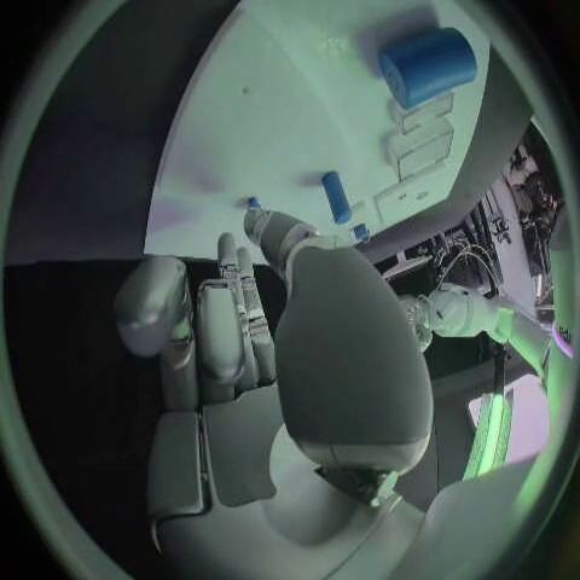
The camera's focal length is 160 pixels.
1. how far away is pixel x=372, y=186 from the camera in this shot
17.4 cm
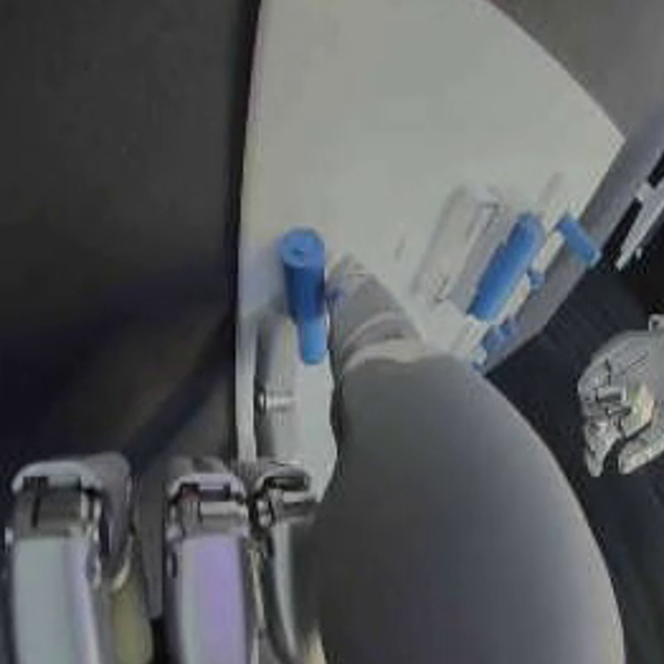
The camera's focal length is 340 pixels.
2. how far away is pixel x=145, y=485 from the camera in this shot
13.2 cm
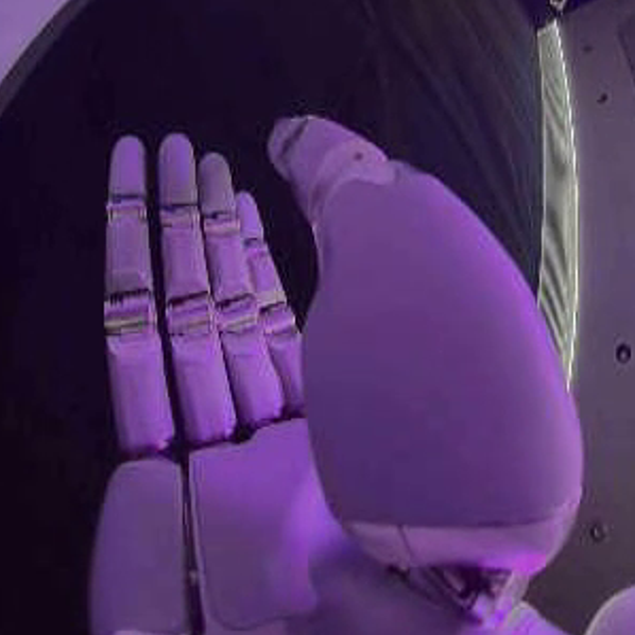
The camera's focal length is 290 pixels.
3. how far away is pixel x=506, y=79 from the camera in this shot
115.4 cm
